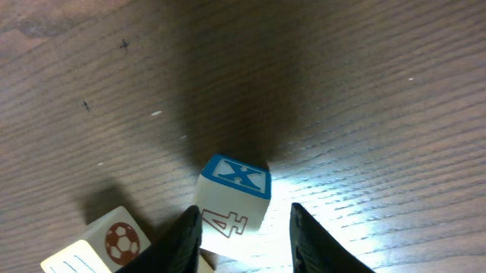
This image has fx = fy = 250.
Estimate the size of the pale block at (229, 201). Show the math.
Real size ≈ 4.1 cm
Opposite edges: (213, 251), (243, 163)
Apparent size = sqrt((243 - 213)^2 + (251 - 163)^2) = 93 px
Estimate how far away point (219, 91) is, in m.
0.117
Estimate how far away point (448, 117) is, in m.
0.107
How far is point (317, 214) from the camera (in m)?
0.124
